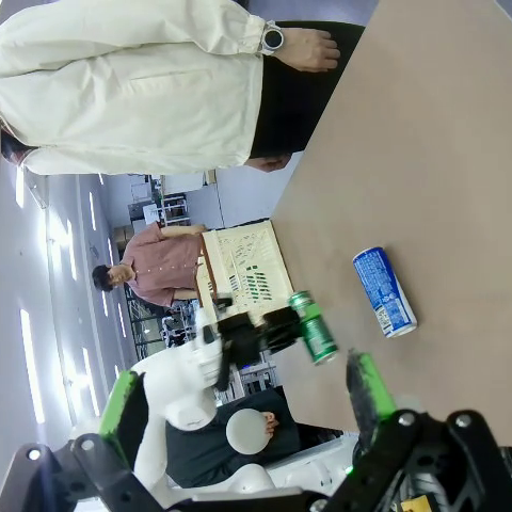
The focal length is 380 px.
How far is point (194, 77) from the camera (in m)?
0.63
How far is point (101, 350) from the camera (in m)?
4.56
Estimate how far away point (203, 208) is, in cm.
506.1
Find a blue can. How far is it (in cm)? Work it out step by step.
Location: (383, 290)
Edge pixels: (365, 249), (403, 334)
Size in pixels = sqrt((403 - 365)^2 + (334 - 249)^2) = 93 px
True size: about 14.0 cm
Depth = focal length * true size / size in pixels = 380 * 14.0 / 93 = 57.2 cm
